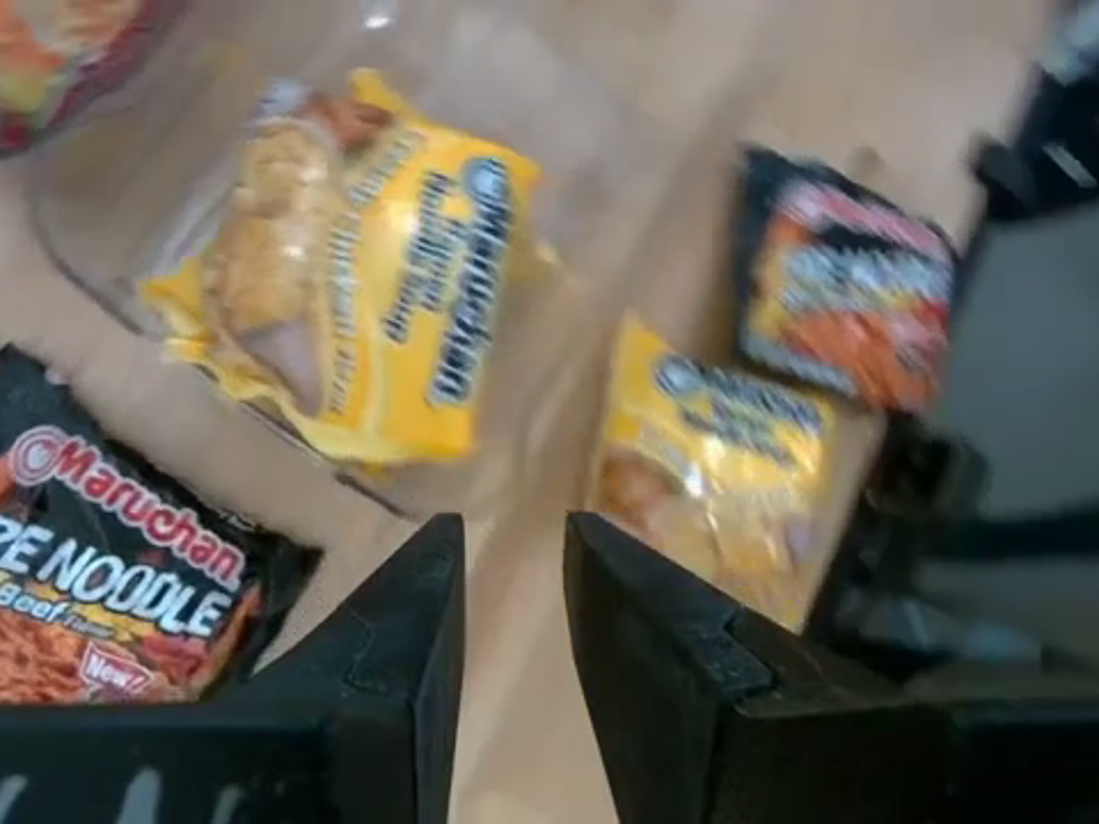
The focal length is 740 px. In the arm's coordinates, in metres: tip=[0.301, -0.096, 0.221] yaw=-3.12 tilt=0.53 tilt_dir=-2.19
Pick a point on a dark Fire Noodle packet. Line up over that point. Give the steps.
Dark Fire Noodle packet: pixel (44, 571)
Where the gripper would land: (313, 498)
Error right in the image: about -0.099 m
Error up in the image: about -0.024 m
Image right, in the arm's axes = (cos(yaw), sin(yaw)) = (cos(-3.12), sin(-3.12)) = (-1.000, -0.022)
Image up, in the arm's axes = (-sin(yaw), cos(yaw)) = (0.022, -1.000)
Move = error right * image right + error up * image up = -0.099 * (-1.000, -0.022) + (-0.024) * (0.022, -1.000) = (0.098, 0.026) m
New position = tip + move = (0.301, -0.096) + (0.098, 0.026) = (0.399, -0.070) m
Length of the move = sqrt(0.098^2 + 0.026^2) = 0.101 m
Already lined up (within 0.02 m)? 0.101 >= 0.02, so no
